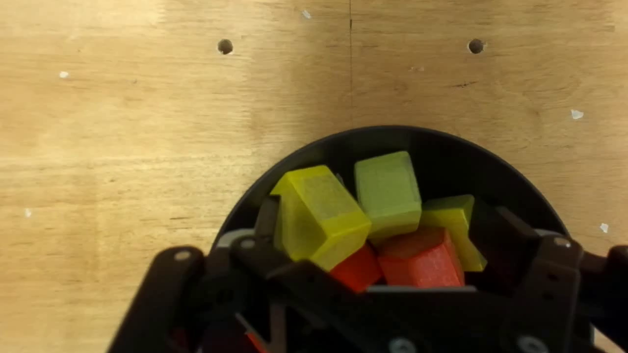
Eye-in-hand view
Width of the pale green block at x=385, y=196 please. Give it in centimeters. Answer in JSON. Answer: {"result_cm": 2.9}
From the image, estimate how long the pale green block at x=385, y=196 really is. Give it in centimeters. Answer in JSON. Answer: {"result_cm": 4.1}
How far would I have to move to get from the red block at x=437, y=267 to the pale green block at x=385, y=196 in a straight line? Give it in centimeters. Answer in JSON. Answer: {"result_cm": 4.0}
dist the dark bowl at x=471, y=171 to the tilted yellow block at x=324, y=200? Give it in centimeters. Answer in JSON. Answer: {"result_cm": 7.1}
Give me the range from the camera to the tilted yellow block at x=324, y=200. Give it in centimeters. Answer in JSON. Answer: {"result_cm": 16.4}
